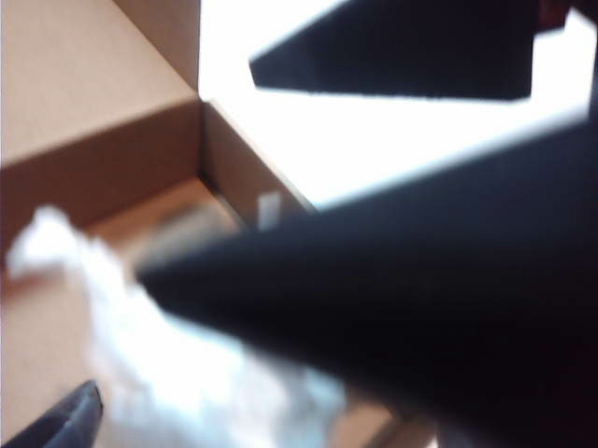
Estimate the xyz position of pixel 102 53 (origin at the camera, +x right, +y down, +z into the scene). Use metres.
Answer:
(-0.109, -0.091, 0.226)

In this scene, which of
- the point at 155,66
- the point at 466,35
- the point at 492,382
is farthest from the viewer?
the point at 155,66

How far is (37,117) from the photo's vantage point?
196 millimetres

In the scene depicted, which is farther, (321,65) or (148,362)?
(148,362)

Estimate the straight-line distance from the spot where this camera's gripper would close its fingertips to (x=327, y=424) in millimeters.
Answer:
126

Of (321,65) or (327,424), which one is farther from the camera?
(327,424)

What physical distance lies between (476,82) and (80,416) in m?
0.122

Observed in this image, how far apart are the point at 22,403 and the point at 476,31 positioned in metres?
0.224

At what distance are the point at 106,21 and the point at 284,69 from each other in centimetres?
18.0

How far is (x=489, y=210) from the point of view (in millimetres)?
39

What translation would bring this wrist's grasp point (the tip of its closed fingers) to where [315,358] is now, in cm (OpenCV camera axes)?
(1.0, -2.0, -3.9)

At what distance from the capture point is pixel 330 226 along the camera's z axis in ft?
0.164

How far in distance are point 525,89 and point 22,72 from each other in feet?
0.731

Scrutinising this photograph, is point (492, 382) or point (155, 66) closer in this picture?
point (492, 382)

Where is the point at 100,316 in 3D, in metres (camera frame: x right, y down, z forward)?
(-0.103, 0.046, 0.212)

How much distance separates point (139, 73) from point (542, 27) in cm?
19.1

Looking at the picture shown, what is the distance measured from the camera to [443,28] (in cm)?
10.7

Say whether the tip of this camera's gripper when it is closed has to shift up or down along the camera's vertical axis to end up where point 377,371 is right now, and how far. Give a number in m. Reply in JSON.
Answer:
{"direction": "up", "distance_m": 0.019}

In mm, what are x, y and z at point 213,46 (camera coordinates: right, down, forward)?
(-47, -90, 213)

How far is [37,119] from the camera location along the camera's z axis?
19.6 cm

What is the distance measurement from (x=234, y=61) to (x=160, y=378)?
0.164m

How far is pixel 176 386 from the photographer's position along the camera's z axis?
7.90 inches

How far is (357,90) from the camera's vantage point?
11.7cm

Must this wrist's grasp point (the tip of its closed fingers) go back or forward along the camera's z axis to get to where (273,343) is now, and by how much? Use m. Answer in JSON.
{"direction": "back", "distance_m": 0.037}

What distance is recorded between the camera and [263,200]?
0.227 meters

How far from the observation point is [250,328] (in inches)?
2.28

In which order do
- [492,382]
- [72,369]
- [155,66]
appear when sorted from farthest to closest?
1. [155,66]
2. [72,369]
3. [492,382]
